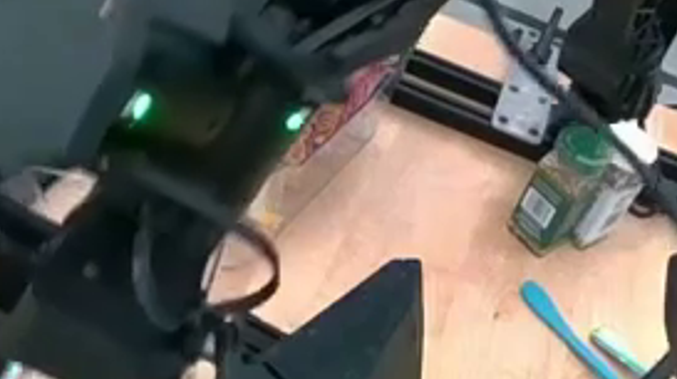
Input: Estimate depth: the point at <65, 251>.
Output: 30.7 cm.
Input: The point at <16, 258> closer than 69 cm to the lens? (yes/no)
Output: Yes.
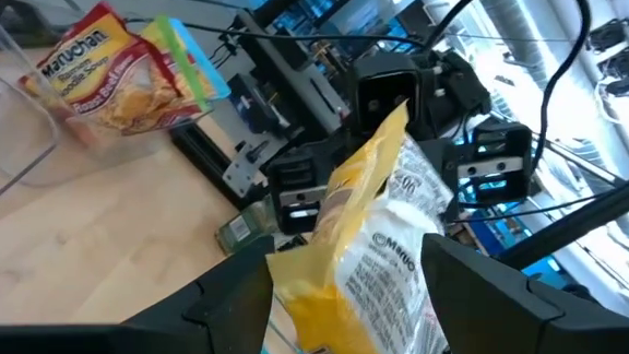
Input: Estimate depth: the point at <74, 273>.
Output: 30.8 cm.
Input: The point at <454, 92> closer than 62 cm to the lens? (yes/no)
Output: Yes.
